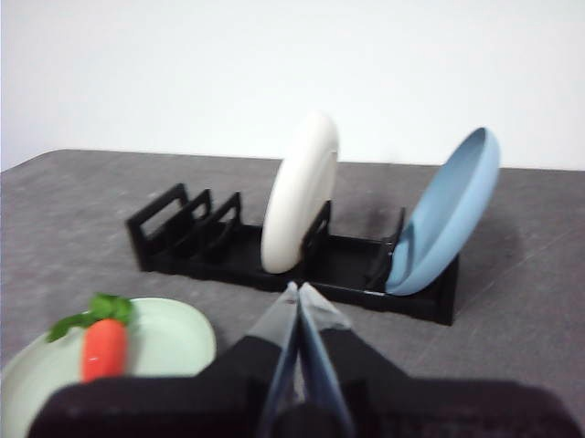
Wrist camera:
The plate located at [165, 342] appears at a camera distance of 438 mm.
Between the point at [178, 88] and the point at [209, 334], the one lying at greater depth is the point at [178, 88].
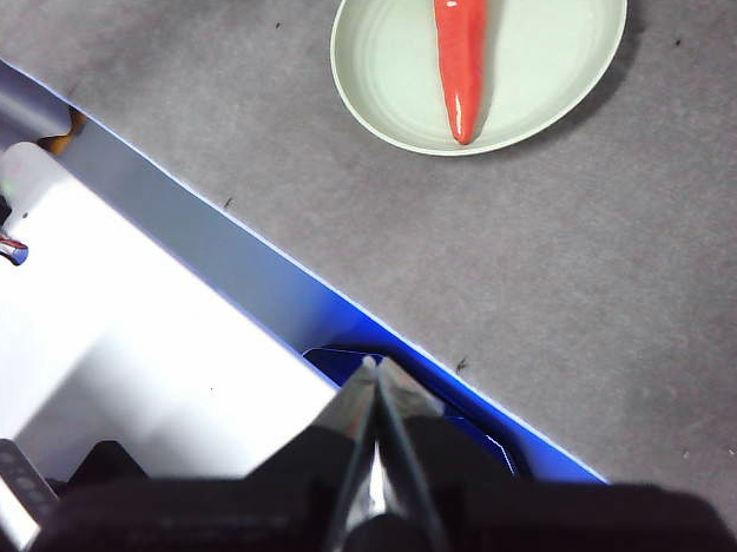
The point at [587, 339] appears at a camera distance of 308 mm.
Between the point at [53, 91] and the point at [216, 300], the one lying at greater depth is the point at [53, 91].
